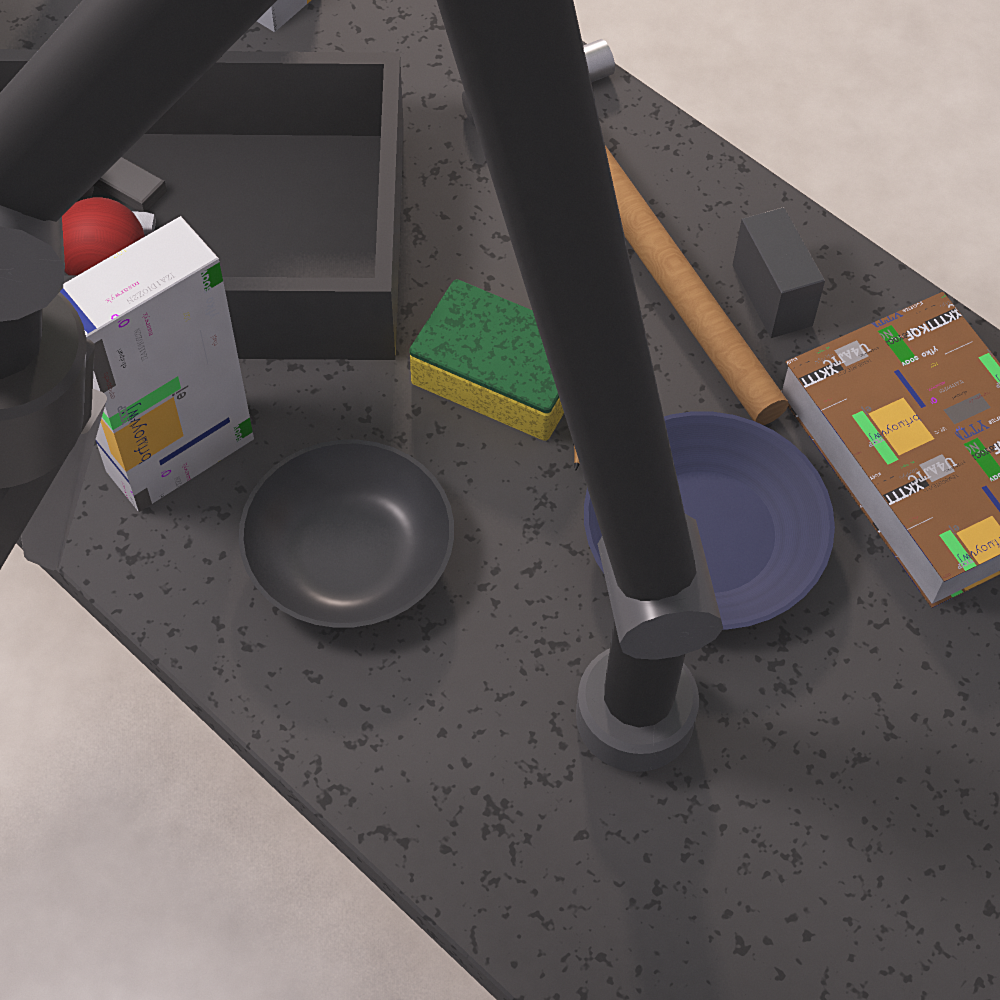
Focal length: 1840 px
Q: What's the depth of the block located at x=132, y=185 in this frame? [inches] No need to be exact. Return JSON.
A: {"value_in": 50}
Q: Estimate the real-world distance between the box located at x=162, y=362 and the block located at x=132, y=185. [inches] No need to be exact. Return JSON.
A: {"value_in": 10}
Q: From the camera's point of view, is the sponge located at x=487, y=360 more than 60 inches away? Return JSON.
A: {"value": false}
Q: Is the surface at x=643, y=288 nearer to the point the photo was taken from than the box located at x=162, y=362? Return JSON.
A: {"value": false}
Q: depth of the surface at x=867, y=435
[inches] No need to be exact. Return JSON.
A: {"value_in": 45}
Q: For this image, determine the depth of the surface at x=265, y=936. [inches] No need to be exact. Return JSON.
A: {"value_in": 66}
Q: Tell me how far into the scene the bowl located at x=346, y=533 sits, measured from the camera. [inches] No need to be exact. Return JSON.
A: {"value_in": 45}
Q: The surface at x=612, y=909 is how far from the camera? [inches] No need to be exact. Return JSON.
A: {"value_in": 40}
